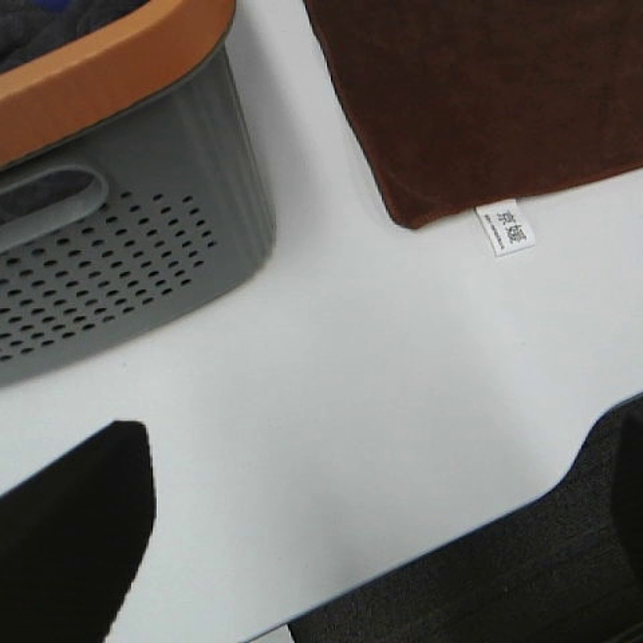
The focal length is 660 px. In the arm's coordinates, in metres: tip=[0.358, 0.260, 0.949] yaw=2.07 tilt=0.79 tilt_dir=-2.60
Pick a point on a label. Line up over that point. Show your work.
Label: at (505, 227)
Where the gripper would land: (393, 545)
Offset right in the picture ~ 0.068 m
Offset up in the picture ~ 0.178 m
Picture right, in the arm's axes = (cos(yaw), sin(yaw)) = (cos(2.07), sin(2.07)) = (-0.479, 0.878)
Picture up, in the arm's axes = (-sin(yaw), cos(yaw)) = (-0.878, -0.479)
Move = offset right * picture right + offset up * picture up = 0.068 * (-0.479, 0.878) + 0.178 * (-0.878, -0.479) = (-0.189, -0.026) m
Target = tip + move = (0.358, 0.260) + (-0.189, -0.026) = (0.169, 0.234) m
Distance to move = sqrt((-0.189)**2 + (-0.026)**2) = 0.191 m
Lined up to begin with (within 0.02 m)? 0.191 >= 0.02, so no
